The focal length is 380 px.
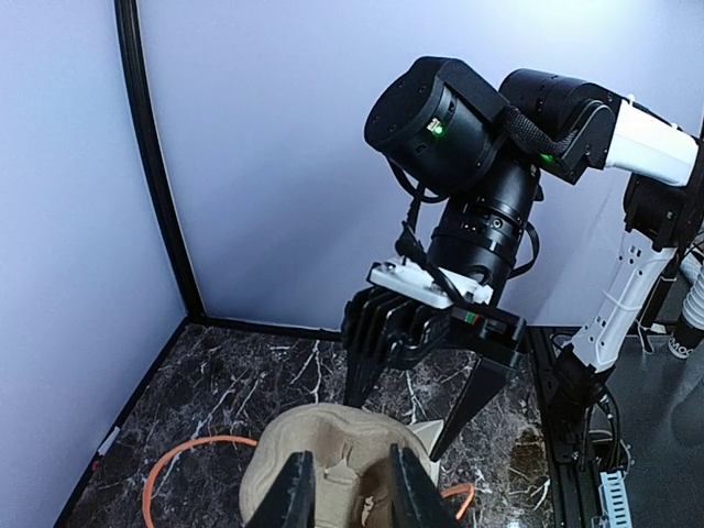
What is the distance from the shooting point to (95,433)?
51.4 centimetres

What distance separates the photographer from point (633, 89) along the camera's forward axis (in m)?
0.442

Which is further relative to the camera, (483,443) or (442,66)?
(483,443)

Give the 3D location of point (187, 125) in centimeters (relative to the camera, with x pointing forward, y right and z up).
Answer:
(61.9, -28.4, 25.5)

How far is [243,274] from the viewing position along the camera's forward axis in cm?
77.8

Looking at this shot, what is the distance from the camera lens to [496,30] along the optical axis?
454 millimetres

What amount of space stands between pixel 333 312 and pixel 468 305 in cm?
60.9

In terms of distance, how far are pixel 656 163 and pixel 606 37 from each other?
1.150 feet

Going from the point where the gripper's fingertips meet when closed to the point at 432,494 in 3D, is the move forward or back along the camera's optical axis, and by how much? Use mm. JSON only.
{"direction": "back", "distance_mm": 25}

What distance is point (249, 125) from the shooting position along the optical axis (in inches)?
23.70

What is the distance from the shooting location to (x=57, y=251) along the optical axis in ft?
1.503

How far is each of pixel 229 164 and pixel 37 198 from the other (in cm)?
34.1

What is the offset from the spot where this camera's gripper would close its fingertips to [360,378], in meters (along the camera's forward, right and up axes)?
(0.145, 0.009, -0.019)

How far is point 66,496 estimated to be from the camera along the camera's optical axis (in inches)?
16.52

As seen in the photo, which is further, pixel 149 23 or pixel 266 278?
pixel 266 278

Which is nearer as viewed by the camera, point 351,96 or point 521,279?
point 351,96

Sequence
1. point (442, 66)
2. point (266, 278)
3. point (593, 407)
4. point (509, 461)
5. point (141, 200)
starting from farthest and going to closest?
point (266, 278) → point (141, 200) → point (593, 407) → point (509, 461) → point (442, 66)

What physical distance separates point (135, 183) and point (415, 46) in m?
0.545

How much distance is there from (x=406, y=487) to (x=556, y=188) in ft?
2.037

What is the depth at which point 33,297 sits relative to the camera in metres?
0.412

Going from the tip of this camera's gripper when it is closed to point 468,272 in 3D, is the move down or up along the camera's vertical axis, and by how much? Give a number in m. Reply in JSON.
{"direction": "up", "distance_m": 0.050}

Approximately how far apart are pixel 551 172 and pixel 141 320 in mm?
713

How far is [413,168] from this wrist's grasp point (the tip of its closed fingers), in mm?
158

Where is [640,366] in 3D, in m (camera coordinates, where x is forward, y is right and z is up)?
(0.569, 0.592, -0.201)

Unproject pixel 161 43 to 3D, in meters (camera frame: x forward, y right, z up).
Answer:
(0.537, -0.323, 0.394)

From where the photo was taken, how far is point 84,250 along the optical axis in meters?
0.514

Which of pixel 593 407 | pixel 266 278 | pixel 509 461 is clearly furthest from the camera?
pixel 266 278
